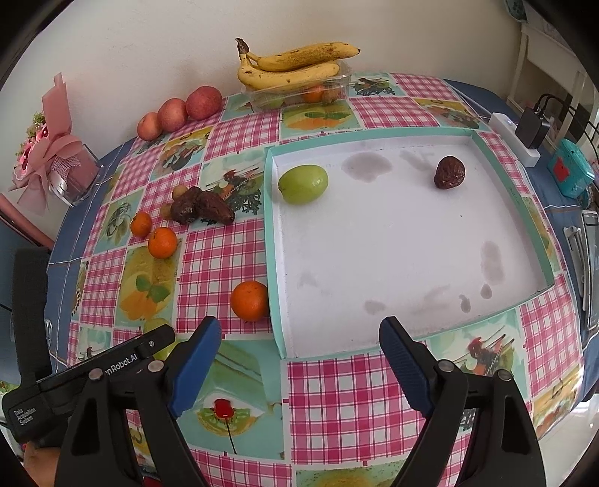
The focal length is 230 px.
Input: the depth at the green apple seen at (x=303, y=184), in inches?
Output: 8.3 in
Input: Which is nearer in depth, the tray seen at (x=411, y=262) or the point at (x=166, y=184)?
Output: the tray seen at (x=411, y=262)
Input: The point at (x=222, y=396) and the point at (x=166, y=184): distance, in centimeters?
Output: 31.7 cm
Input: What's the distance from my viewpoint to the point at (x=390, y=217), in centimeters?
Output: 21.5 cm
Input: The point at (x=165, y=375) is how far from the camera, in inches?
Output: 2.6 in
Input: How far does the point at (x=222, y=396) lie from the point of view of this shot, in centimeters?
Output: 17.4 cm
